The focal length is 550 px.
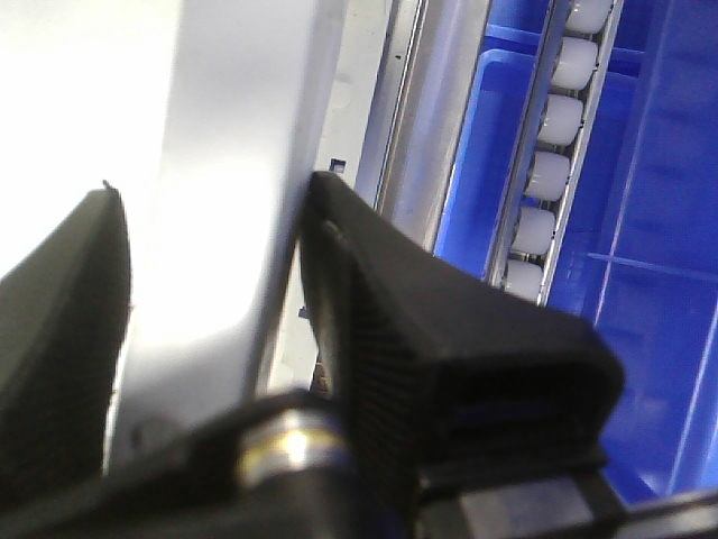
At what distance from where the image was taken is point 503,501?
0.195 feet

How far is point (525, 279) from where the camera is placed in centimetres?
32.3

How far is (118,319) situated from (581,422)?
0.265ft

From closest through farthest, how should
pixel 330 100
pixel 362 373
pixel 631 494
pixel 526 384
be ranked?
pixel 526 384
pixel 362 373
pixel 631 494
pixel 330 100

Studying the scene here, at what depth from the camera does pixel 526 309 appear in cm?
7.0

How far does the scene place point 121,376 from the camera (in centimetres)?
8.4

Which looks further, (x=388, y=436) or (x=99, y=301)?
(x=99, y=301)

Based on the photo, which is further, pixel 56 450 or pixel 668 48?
pixel 668 48

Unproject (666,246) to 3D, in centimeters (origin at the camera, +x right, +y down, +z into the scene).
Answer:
(14.1, -0.1, 25.5)

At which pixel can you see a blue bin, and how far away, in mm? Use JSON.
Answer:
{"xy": [651, 224], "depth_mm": 264}

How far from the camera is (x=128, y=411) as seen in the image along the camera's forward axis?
0.083 m

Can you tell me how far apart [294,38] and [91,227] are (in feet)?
0.156

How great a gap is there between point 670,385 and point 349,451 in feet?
0.742

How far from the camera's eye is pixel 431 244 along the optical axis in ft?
0.914

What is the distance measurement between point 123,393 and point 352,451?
0.122 ft

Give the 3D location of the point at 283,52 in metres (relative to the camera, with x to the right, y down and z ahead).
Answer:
(-0.013, -0.034, 0.095)

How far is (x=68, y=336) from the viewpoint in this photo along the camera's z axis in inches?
3.05

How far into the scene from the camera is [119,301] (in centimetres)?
10.5
